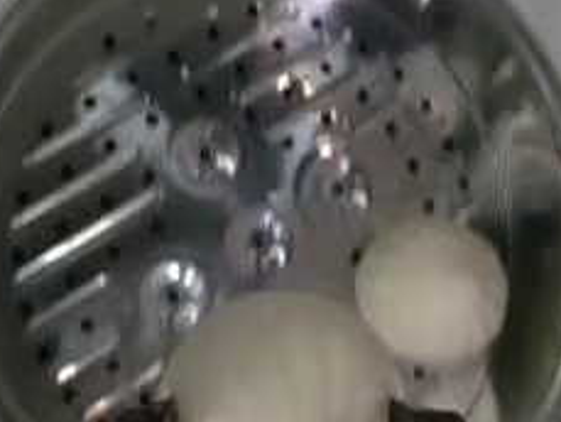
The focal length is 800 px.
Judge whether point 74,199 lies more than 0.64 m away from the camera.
no

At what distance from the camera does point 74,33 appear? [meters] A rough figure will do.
0.40 m

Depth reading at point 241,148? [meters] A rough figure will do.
0.42 m

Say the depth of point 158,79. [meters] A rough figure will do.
0.41 m

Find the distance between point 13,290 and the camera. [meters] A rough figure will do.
0.38 m

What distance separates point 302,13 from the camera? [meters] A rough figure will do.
0.43 m

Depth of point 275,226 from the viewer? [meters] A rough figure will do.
0.42 m

